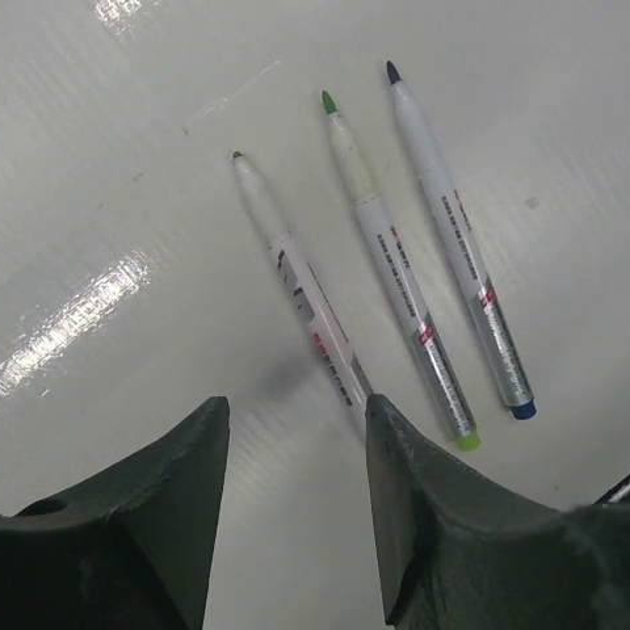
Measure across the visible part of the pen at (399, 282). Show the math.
Actual size ≈ 13.4 cm
Edge pixels: (323, 94), (467, 449)
Size in the image = √((467 - 323)² + (449 - 94)²) = 383 px
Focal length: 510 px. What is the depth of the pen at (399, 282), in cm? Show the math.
Distance from the camera = focal length × actual size / size in the image = 510 × 13.4 / 383 = 17.8 cm
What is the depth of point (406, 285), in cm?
17.2
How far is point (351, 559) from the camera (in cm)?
20.1
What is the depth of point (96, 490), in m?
0.081
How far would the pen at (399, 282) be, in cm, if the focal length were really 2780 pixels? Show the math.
Distance from the camera = focal length × actual size / size in the image = 2780 × 13.4 / 383 = 97.3 cm
